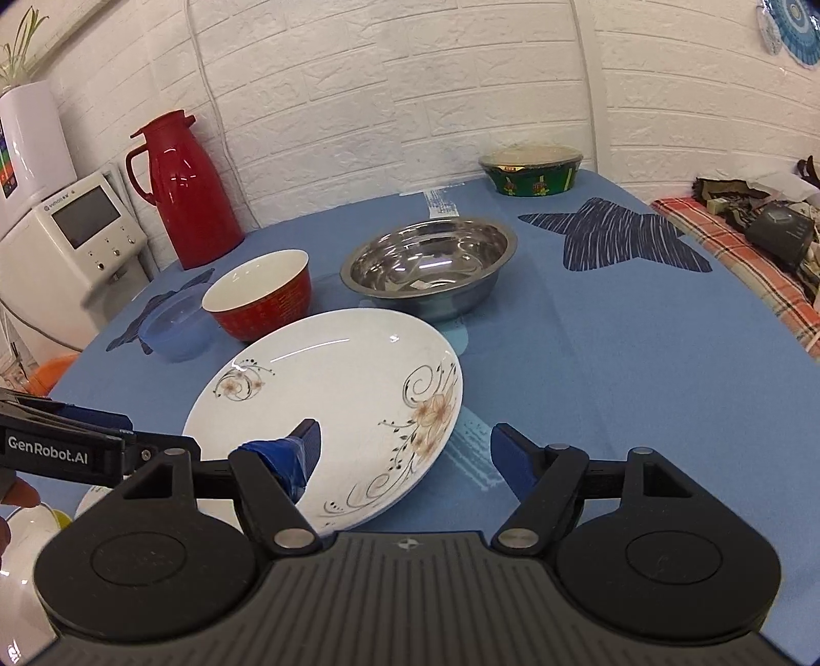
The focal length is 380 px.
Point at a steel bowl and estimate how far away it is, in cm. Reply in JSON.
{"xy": [434, 269], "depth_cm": 34.5}
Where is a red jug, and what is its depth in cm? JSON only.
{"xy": [189, 197], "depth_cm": 56.9}
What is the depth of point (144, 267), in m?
0.754
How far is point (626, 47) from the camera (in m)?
0.460
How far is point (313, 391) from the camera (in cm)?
26.5
